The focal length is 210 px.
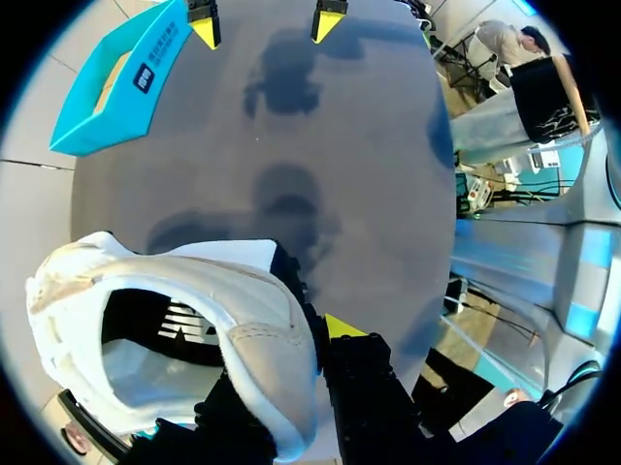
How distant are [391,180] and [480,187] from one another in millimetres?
899

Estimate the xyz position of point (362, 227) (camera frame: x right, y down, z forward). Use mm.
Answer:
(89, -17, 334)

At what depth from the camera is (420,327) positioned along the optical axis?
0.366m

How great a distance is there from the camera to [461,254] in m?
0.595

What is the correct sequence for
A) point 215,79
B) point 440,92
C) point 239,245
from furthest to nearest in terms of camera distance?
point 440,92, point 215,79, point 239,245

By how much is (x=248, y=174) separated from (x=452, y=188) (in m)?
0.399

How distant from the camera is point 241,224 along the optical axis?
0.316 metres

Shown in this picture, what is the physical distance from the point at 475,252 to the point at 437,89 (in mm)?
520

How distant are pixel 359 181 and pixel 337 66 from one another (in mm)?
252

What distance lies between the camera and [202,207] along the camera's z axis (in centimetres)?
30.7

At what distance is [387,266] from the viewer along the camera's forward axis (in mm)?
345

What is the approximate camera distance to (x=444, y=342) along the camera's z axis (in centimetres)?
128.2

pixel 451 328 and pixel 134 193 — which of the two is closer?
pixel 134 193

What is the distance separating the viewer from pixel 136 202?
290 mm

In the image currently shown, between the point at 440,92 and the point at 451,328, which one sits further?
the point at 451,328

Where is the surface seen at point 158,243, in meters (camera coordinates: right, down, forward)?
(-0.274, 0.011, 0.303)

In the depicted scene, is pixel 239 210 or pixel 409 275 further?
pixel 409 275

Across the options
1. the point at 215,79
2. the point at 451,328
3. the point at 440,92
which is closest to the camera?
the point at 215,79

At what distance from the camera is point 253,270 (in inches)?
3.94

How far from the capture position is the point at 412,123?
1.068 feet

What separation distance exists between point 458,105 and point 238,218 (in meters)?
1.950

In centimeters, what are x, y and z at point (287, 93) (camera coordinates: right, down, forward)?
(-3.8, -25.8, 30.1)

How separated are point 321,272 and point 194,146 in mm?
313
